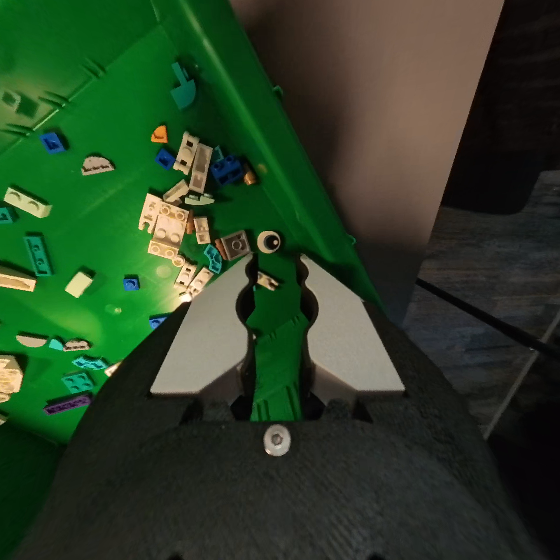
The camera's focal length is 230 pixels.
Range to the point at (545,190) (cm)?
120.5 cm.
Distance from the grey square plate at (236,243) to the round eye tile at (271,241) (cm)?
2.4 cm.
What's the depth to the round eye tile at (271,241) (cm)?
16.1 cm.
